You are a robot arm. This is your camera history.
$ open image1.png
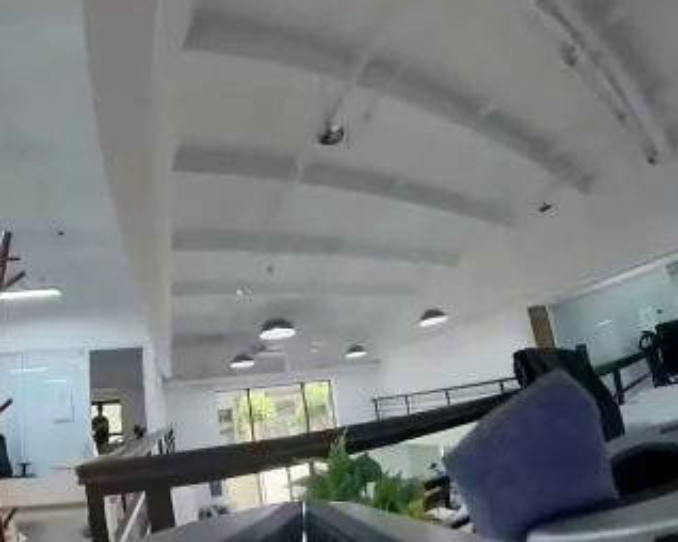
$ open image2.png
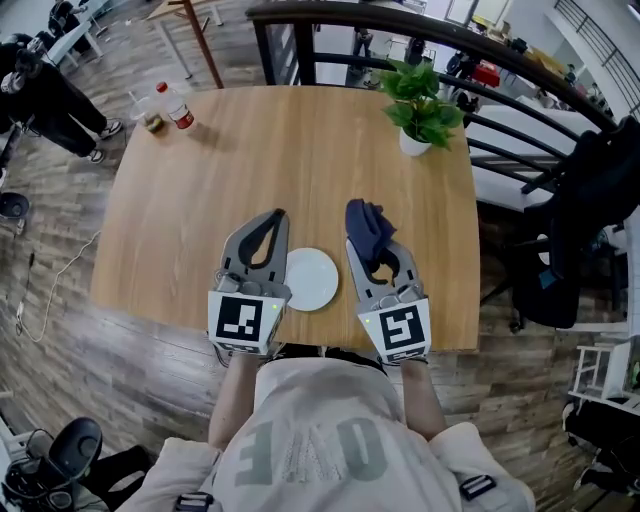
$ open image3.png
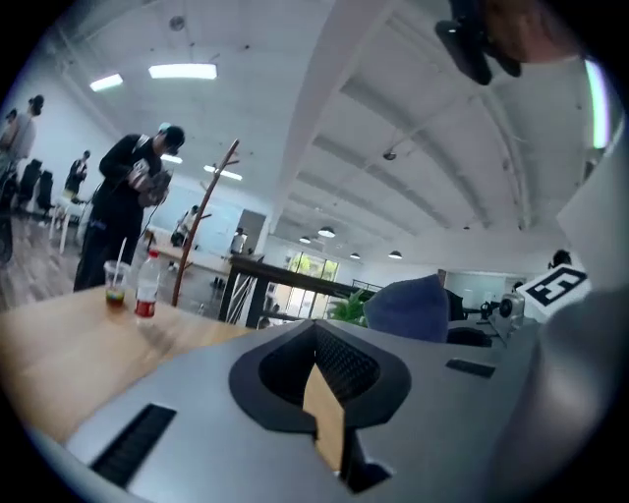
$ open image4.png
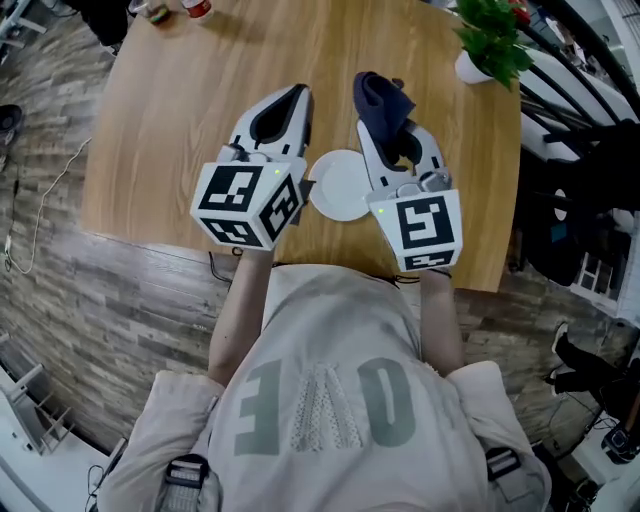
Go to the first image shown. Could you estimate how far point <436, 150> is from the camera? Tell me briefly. Point <436, 150> lies at roughly 12.4 feet from the camera.
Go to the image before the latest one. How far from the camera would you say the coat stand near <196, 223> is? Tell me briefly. Measured from the camera, the coat stand near <196, 223> is 2.5 feet away.
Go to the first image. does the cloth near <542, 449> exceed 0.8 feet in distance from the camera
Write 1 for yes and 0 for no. 0
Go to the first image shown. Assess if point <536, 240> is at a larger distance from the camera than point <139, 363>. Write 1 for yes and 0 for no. 1
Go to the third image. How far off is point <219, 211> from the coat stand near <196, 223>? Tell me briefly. A string stretched from the coat stand near <196, 223> to point <219, 211> would measure 16.1 feet.
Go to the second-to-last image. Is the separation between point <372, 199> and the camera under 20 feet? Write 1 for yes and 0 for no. 1
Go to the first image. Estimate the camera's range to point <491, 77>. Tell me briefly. The z-distance from the camera to point <491, 77> is 9.4 feet.
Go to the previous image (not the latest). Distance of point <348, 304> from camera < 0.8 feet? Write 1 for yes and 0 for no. 0
